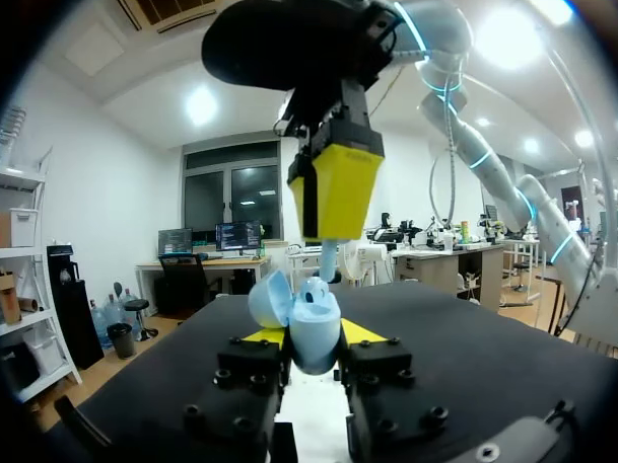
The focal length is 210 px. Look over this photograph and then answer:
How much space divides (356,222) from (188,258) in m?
1.809

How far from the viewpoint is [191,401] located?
0.502ft

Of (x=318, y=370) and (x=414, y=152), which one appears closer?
(x=318, y=370)

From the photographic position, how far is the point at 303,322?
88 millimetres

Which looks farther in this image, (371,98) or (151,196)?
(151,196)

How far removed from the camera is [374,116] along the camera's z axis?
245.4cm

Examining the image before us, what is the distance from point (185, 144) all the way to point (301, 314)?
3524 millimetres

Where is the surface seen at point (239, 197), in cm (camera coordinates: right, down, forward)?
(-98.5, -49.8, 292.0)

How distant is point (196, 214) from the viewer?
291.4cm

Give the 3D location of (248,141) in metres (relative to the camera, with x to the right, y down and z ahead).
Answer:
(-0.890, -1.324, 2.838)

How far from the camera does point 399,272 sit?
166.7cm

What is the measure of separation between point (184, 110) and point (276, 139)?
1382mm

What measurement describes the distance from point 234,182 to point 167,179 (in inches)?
43.98

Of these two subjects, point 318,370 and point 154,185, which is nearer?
point 318,370

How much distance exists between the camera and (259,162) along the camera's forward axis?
2.925 m

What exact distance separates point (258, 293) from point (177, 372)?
25.7cm

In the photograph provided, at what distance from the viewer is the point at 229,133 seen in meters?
2.699

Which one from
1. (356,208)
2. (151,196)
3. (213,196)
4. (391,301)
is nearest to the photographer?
(356,208)

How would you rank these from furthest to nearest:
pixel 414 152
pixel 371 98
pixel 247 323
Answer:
pixel 414 152 > pixel 371 98 > pixel 247 323

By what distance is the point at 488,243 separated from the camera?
1.378m

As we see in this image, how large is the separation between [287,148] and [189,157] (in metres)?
1.655

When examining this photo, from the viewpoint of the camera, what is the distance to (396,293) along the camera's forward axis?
1.822 ft

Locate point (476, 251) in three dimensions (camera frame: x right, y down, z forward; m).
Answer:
(1.311, 0.144, 1.292)
